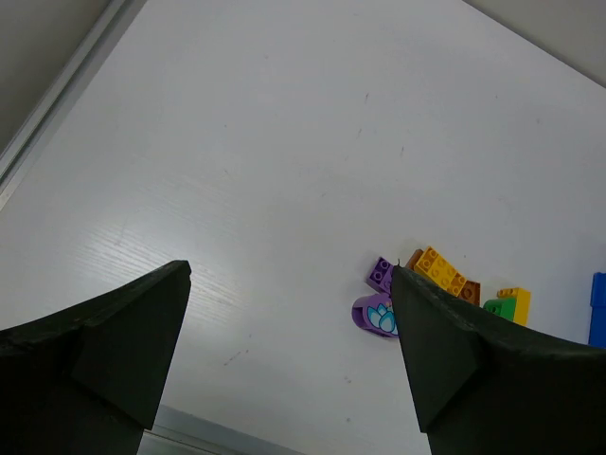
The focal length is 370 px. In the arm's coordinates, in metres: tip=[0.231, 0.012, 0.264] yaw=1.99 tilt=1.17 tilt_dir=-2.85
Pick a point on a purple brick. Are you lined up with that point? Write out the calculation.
Purple brick: at (380, 279)
Where the gripper would land if it went straight down: (226, 310)
Gap right in the picture ≈ 0.167 m
Gap up in the picture ≈ 0.037 m
Picture right, in the arm's axes = (cos(yaw), sin(yaw)) = (cos(1.99), sin(1.99)) = (-0.407, 0.913)
Picture up, in the arm's axes = (-sin(yaw), cos(yaw)) = (-0.913, -0.407)
Move = gap right × picture right + gap up × picture up = 0.167 × (-0.407, 0.913) + 0.037 × (-0.913, -0.407) = (-0.102, 0.137) m
New position = tip + move = (0.231, 0.012) + (-0.102, 0.137) = (0.129, 0.149) m
Distance to move = √((-0.102)² + 0.137²) = 0.171 m
Lined up (within 0.02 m)? 0.171 ≥ 0.02, so no
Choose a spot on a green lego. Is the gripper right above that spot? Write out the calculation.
Green lego: at (502, 307)
Where the gripper would land if it went straight down: (226, 310)
Gap right in the picture ≈ 0.330 m
Gap up in the picture ≈ 0.009 m
Picture right, in the arm's axes = (cos(yaw), sin(yaw)) = (cos(1.99), sin(1.99)) = (-0.407, 0.913)
Picture up, in the arm's axes = (-sin(yaw), cos(yaw)) = (-0.913, -0.407)
Move = gap right × picture right + gap up × picture up = 0.330 × (-0.407, 0.913) + 0.009 × (-0.913, -0.407) = (-0.143, 0.298) m
New position = tip + move = (0.231, 0.012) + (-0.143, 0.298) = (0.088, 0.310) m
Distance to move = √((-0.143)² + 0.298²) = 0.331 m
Lined up (within 0.02 m)? 0.331 ≥ 0.02, so no
